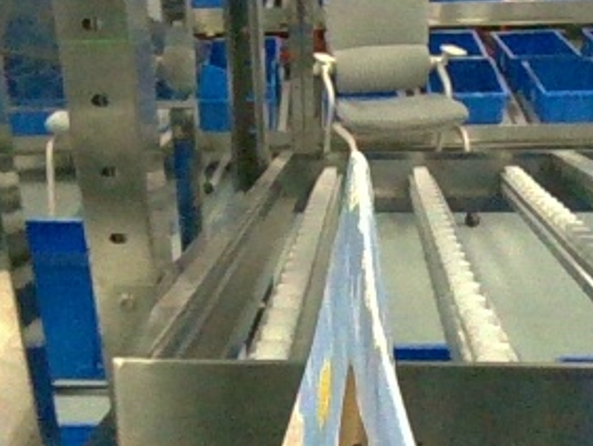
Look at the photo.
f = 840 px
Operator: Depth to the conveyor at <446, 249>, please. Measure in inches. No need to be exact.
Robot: 34 in.
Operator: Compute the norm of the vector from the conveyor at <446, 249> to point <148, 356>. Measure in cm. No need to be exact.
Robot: 44 cm.
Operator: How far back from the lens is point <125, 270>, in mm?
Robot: 625 mm.
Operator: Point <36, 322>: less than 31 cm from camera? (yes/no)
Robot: No.
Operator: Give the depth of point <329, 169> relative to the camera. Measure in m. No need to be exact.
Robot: 1.38 m.
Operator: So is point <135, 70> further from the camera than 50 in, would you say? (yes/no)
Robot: No.
